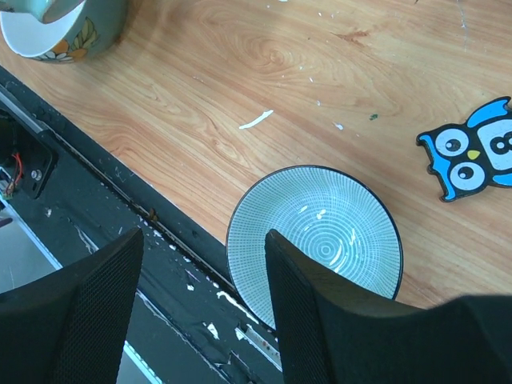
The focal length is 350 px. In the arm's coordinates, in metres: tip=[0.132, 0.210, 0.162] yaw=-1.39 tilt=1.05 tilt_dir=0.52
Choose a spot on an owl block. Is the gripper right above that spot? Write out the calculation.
Owl block: at (490, 151)
Spot straight below the gripper: (301, 229)
Error right in the image ≈ 0.123 m
Error up in the image ≈ 0.049 m
Image right, in the arm's axes = (cos(yaw), sin(yaw)) = (cos(-1.39), sin(-1.39)) = (0.180, -0.984)
Image up, in the arm's axes = (-sin(yaw), cos(yaw)) = (0.984, 0.180)
Move = error right * image right + error up * image up = 0.123 * (0.180, -0.984) + 0.049 * (0.984, 0.180) = (0.070, -0.112) m
Target = tip + move = (0.132, 0.210) + (0.070, -0.112) = (0.202, 0.098) m
Length of the move = sqrt(0.070^2 + (-0.112)^2) = 0.132 m
Lined up (within 0.02 m)? 0.132 >= 0.02, so no
